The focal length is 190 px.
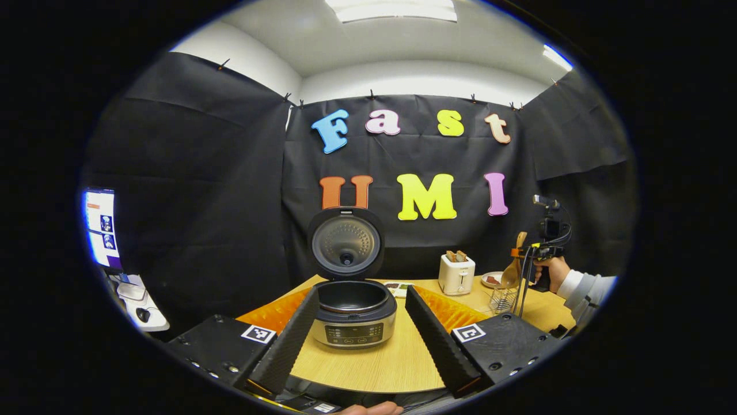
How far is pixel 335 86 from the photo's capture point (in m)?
1.385

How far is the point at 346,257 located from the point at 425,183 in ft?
2.205

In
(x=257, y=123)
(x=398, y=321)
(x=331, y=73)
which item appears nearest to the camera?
(x=398, y=321)

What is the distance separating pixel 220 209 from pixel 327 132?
0.818m

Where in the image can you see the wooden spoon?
(512,271)

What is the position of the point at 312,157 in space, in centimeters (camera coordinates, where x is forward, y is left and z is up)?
(107.5, 33.7, 37.7)

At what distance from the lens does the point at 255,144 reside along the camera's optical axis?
849 millimetres

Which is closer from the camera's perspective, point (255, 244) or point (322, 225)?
point (322, 225)

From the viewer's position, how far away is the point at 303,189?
105.5 cm

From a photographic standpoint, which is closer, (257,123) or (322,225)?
(322,225)

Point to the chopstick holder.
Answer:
(502, 299)

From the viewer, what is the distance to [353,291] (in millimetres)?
452

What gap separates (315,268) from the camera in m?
0.484

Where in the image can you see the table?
[397, 362]

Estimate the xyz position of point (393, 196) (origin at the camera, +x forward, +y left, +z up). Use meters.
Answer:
(0.983, -0.145, 0.085)

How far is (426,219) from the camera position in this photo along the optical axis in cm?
94.1

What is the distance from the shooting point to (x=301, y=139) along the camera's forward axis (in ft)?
3.545

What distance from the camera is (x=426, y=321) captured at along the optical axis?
0.088 metres

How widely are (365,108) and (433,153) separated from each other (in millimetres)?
560

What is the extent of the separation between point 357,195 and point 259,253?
66.3cm
